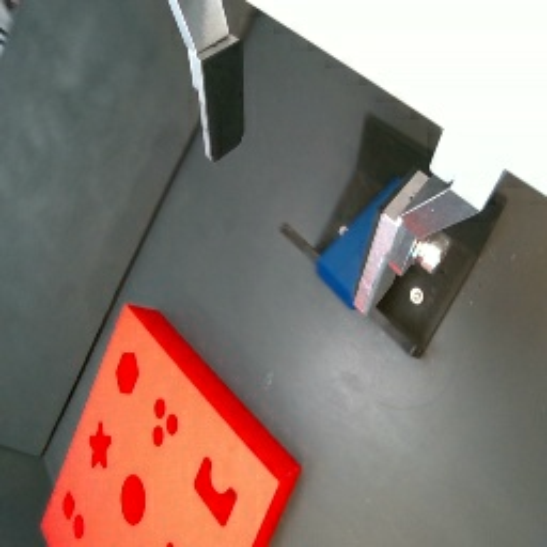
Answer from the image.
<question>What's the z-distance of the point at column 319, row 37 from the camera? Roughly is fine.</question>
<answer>The point at column 319, row 37 sits about 0.09 m away.</answer>
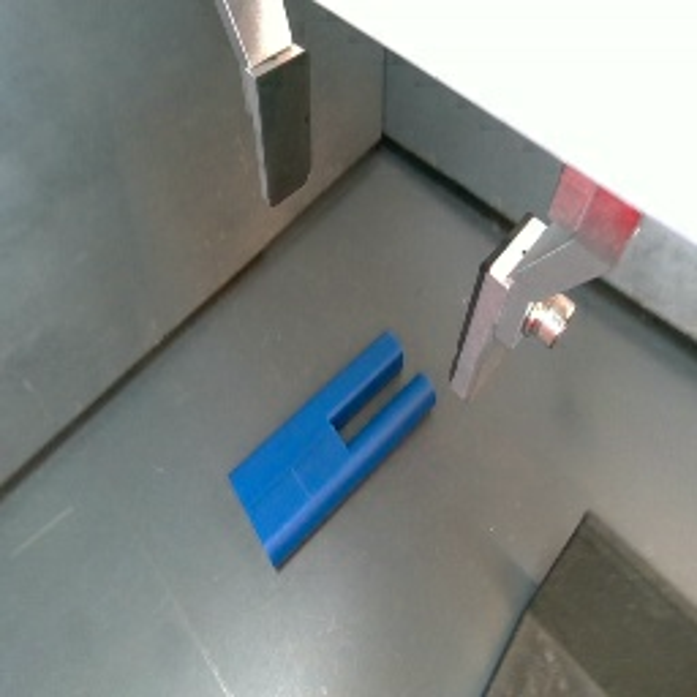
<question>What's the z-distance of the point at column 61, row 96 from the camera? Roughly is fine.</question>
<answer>The point at column 61, row 96 sits about 0.21 m away.</answer>
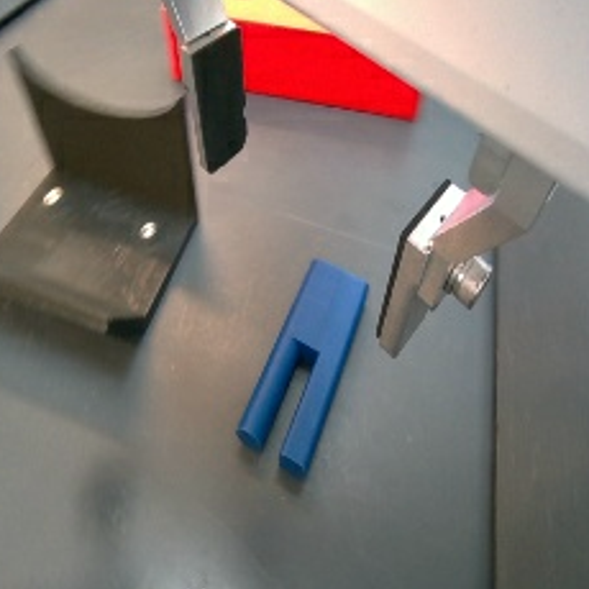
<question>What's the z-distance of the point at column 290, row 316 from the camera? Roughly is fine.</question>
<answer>The point at column 290, row 316 sits about 0.24 m away.</answer>
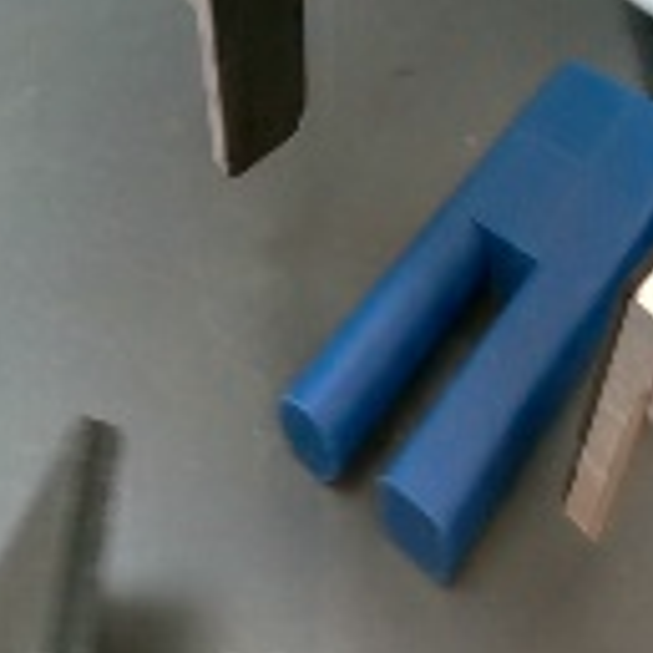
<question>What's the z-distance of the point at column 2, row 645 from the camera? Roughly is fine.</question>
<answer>The point at column 2, row 645 sits about 0.12 m away.</answer>
